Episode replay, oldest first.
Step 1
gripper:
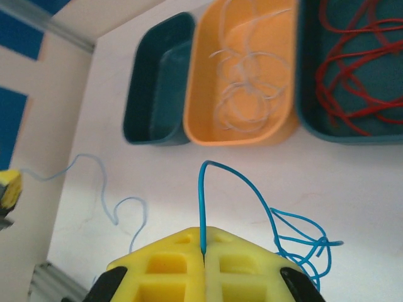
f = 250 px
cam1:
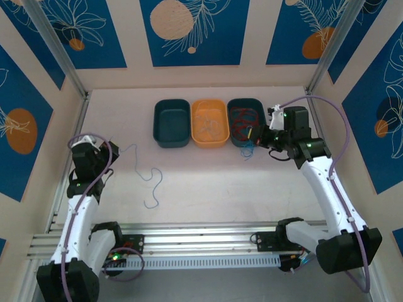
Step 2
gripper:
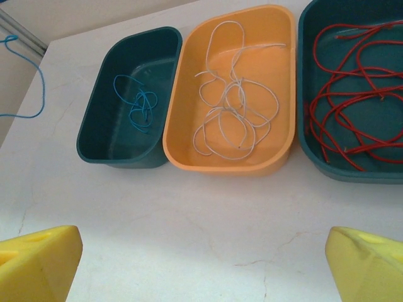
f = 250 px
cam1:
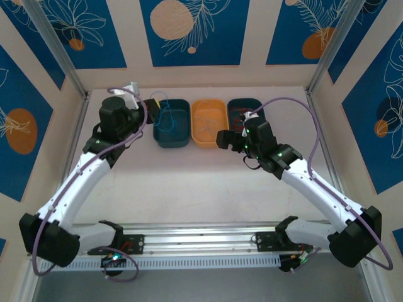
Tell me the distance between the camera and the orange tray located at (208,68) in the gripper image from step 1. 418 mm
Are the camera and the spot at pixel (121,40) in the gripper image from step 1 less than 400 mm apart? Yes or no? no
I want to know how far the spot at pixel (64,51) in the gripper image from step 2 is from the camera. 661 mm
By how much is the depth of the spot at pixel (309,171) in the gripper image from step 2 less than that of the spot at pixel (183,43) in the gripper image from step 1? 210 mm
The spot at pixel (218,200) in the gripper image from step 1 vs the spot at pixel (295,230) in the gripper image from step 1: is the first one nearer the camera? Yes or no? no
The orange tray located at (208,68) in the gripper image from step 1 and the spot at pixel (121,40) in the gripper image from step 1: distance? 414 mm
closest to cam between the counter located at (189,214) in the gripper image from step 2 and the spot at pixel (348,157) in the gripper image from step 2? the spot at pixel (348,157) in the gripper image from step 2
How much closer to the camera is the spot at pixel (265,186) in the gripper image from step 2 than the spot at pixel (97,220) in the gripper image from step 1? 268 mm
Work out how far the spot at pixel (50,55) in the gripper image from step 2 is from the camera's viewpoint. 682 mm
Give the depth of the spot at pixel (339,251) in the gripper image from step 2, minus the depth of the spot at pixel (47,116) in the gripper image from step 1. -675 mm
